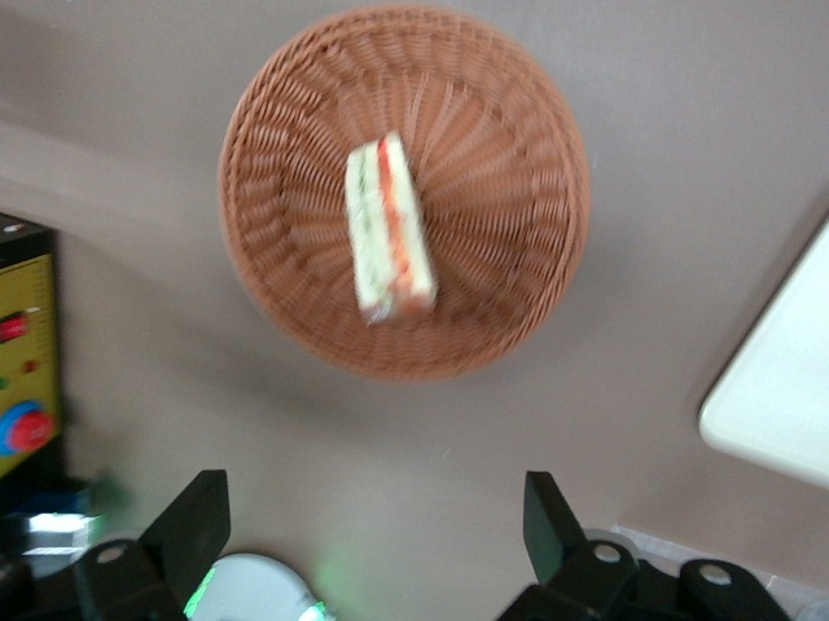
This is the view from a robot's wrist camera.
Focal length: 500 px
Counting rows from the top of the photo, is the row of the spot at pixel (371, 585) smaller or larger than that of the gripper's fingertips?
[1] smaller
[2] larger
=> [2] larger
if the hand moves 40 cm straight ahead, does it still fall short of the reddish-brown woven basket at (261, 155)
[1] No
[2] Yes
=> [1] No
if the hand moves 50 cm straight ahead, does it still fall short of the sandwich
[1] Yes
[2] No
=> [2] No
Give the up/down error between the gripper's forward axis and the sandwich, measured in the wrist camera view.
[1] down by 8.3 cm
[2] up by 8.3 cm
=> [2] up by 8.3 cm
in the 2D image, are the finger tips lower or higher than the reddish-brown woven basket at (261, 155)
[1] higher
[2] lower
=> [2] lower
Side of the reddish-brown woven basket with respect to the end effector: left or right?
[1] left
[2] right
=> [1] left
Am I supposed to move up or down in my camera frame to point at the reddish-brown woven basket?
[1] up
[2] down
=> [1] up
